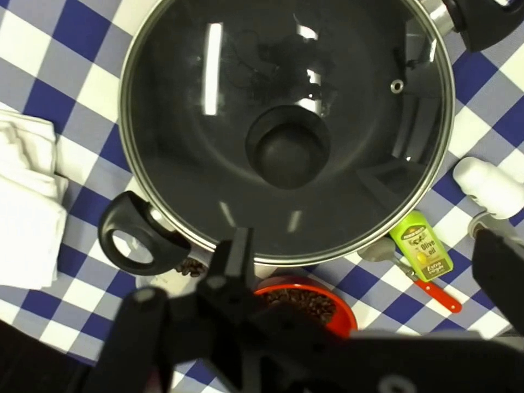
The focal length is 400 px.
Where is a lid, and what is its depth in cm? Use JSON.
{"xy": [287, 93], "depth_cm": 38.6}
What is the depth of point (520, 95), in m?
0.403
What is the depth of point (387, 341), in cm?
9.5
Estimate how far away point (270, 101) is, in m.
0.389
